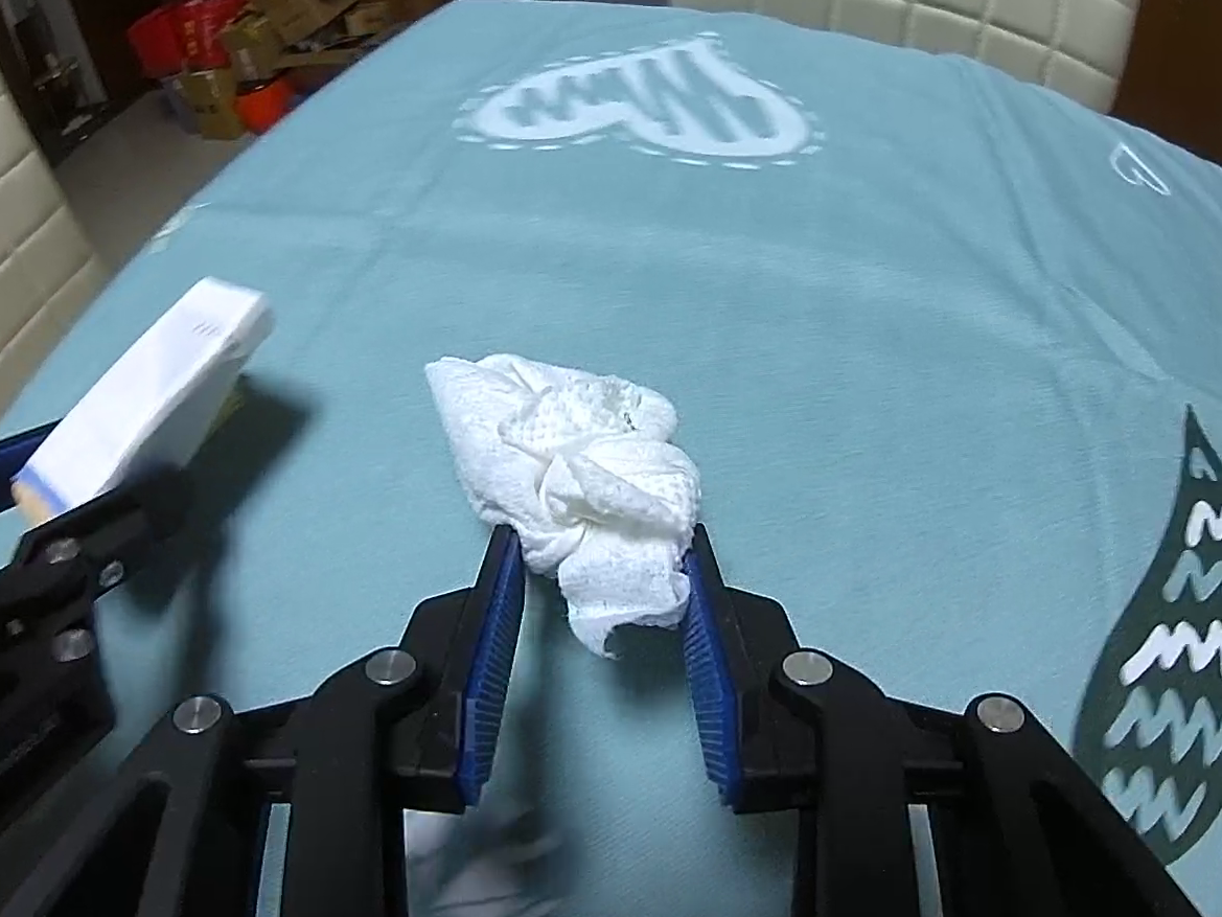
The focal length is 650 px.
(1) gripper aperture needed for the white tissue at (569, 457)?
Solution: ~3.9 cm
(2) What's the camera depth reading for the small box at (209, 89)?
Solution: ~181.4 cm
